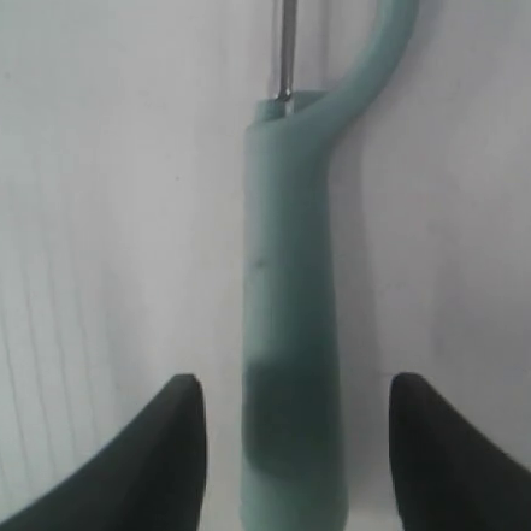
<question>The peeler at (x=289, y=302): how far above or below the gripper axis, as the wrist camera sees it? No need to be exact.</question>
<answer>2 centimetres up</answer>
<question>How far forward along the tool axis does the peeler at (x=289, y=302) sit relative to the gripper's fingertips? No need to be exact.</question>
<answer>1 centimetre</answer>
